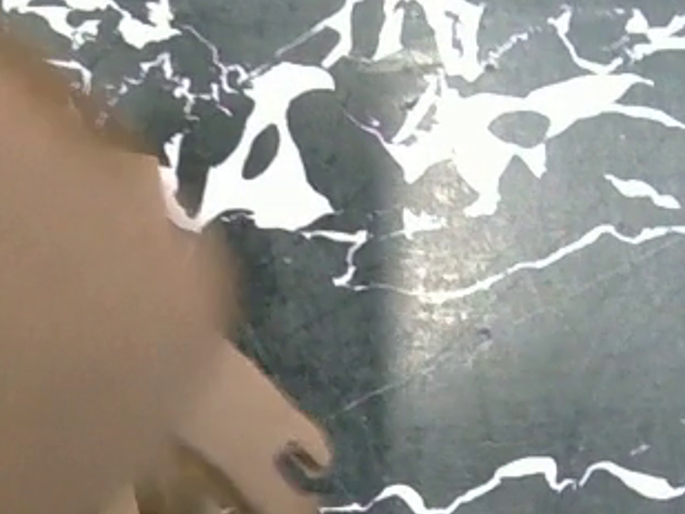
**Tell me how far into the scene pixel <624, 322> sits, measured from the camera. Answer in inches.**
In this image, the depth of pixel <624, 322> is roughly 6.7 inches.

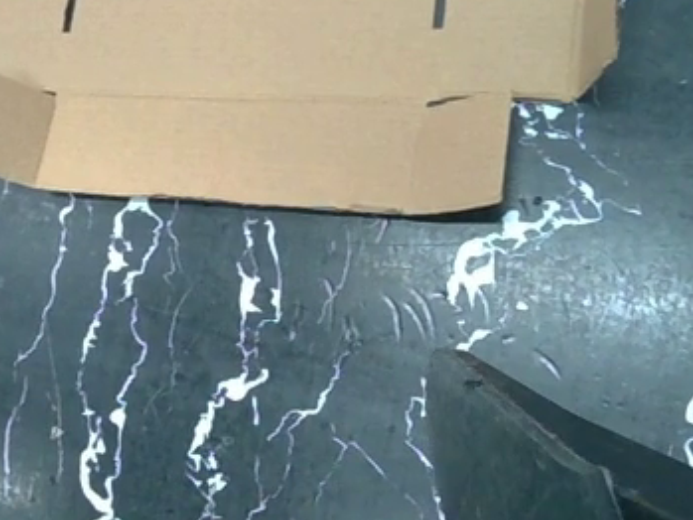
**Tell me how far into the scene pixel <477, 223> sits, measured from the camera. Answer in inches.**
In this image, the depth of pixel <477, 223> is roughly 13.5 inches.

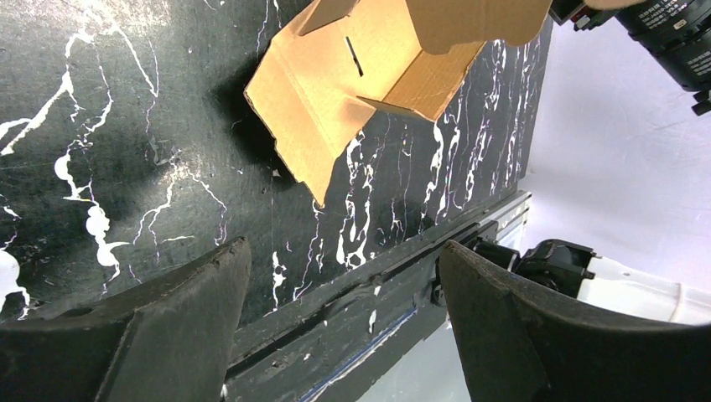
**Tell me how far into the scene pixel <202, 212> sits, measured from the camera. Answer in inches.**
In this image, the depth of pixel <202, 212> is roughly 7.5 inches.

